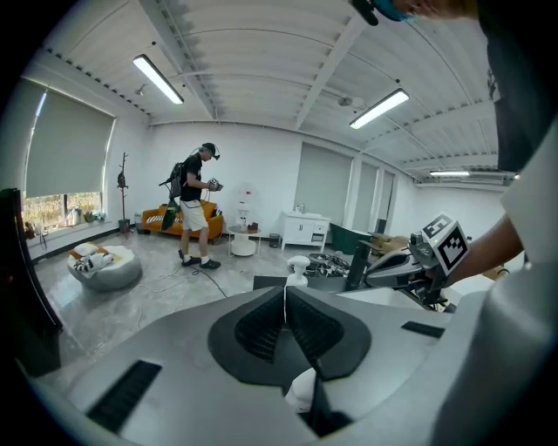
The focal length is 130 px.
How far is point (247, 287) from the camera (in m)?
1.45
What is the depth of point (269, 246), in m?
2.85
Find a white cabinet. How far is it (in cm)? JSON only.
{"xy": [303, 229], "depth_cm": 285.0}
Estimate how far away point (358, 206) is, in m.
3.61
